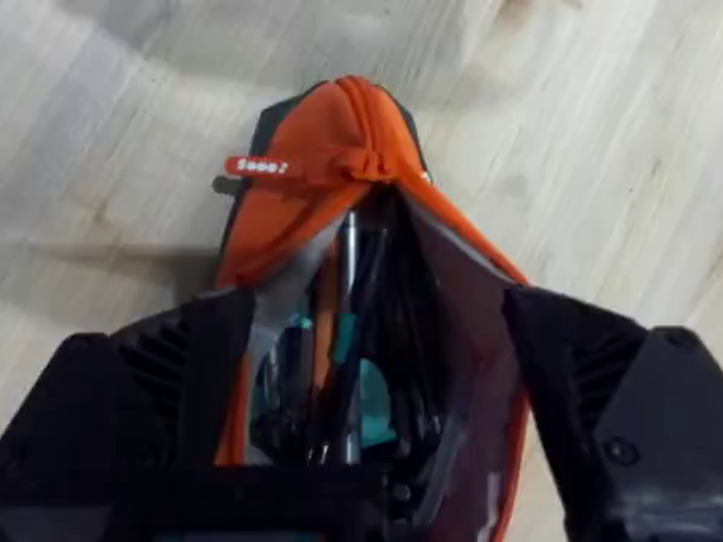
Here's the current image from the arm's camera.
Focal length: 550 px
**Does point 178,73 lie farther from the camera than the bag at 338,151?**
Yep.

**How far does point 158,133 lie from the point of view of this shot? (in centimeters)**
25.2 cm from the camera.

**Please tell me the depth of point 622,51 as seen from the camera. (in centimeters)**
That's 33.3 cm.

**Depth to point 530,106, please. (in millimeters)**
I'd estimate 315 mm.

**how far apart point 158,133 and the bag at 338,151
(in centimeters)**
Roughly 9.4 cm in a straight line.

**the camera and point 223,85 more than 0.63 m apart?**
Nope.

